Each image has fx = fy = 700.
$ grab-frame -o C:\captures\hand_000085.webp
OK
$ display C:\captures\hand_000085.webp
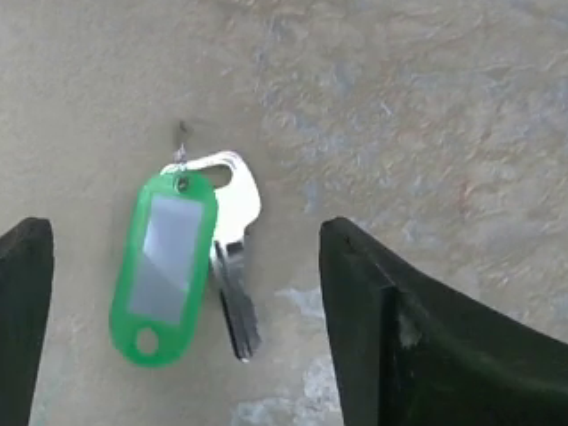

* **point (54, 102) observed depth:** 174mm.
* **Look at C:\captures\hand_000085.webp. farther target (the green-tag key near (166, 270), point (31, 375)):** The green-tag key near (166, 270).
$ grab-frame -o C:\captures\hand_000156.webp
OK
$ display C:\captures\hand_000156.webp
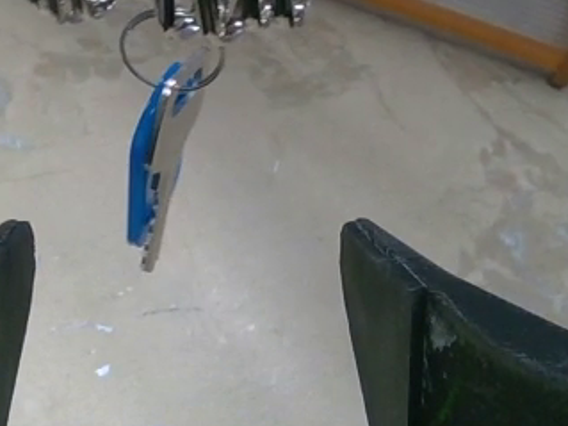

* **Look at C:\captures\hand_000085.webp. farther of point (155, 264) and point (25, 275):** Point (155, 264).
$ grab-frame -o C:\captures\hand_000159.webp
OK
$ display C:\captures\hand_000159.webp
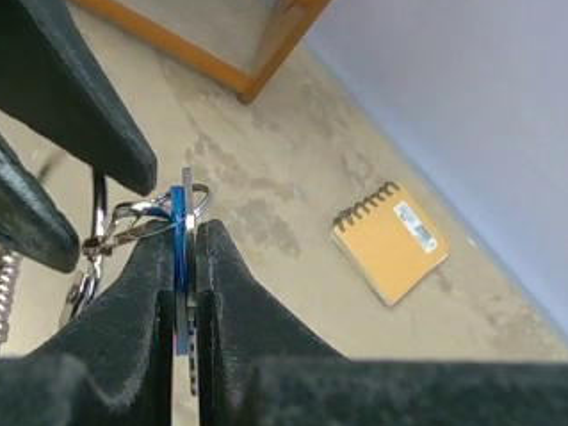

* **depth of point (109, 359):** 76mm.
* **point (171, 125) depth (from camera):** 588mm.
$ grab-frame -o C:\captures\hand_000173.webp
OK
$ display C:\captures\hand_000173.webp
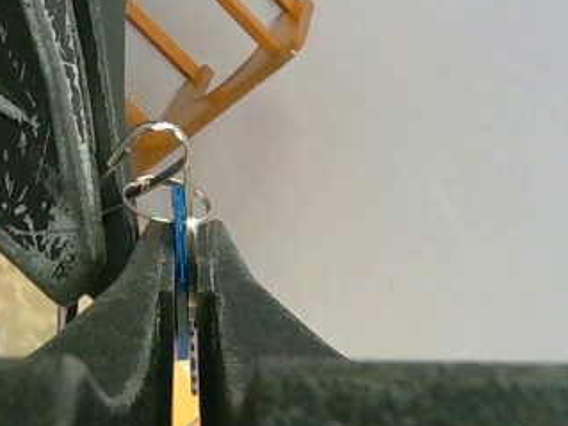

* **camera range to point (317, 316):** 750mm.
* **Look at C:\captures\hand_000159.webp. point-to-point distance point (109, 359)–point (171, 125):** 526mm.
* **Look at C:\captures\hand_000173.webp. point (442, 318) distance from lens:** 694mm.
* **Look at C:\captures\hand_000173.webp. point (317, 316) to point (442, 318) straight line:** 127mm.
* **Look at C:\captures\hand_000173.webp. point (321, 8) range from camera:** 680mm.
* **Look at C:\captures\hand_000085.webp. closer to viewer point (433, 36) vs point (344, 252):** Point (344, 252).
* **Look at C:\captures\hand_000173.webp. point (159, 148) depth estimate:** 586mm.
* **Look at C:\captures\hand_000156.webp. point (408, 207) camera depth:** 416mm.
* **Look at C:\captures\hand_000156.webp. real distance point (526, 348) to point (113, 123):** 368mm.
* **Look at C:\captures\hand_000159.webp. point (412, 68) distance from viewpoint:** 708mm.
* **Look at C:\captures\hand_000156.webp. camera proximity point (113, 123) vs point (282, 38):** Point (113, 123).
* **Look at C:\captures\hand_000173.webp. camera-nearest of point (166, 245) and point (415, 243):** Point (166, 245).
